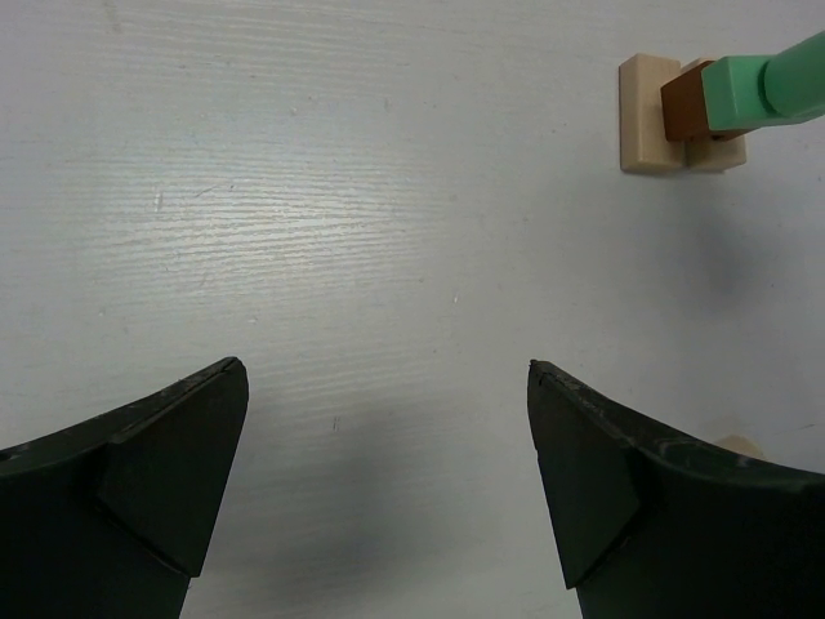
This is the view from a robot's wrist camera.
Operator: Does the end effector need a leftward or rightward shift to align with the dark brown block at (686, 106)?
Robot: Right
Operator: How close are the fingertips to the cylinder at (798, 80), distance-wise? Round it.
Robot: 22 cm
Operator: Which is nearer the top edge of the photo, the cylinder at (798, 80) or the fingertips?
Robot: The cylinder at (798, 80)
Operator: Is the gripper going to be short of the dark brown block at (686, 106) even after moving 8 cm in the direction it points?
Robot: Yes
